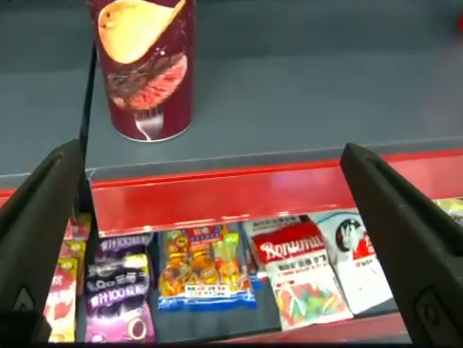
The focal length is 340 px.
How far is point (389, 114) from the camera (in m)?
0.28
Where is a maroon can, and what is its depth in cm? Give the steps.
Pixel: (140, 61)
Edge pixels: (100, 59), (193, 59)
Apparent span = 193 - 100 = 93 px
True span: about 6.0 cm
Distance = focal length * true span / apparent span = 340 * 6.0 / 93 = 21.9 cm
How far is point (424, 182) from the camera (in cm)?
25.7
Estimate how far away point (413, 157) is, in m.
0.25
